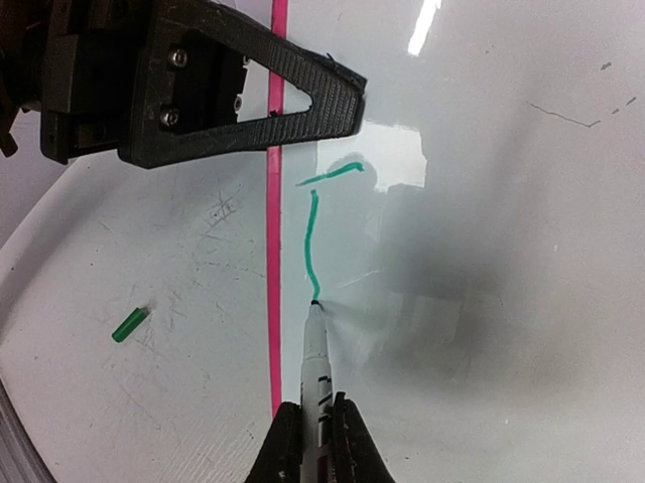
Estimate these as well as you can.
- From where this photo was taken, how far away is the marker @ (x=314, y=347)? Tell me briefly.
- Close to 12.1 cm.
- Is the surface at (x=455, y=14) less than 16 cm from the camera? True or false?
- True.
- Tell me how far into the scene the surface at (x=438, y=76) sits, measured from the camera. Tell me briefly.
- I'd say 9.3 cm.
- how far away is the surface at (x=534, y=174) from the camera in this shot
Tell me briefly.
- 9.3 cm, roughly.
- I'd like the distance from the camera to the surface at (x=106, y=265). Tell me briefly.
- It's 35.0 cm away.
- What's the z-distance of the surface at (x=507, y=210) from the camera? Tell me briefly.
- Looks like 10.0 cm.
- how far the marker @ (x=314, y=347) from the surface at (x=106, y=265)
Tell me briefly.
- Somewhere around 33.1 cm.
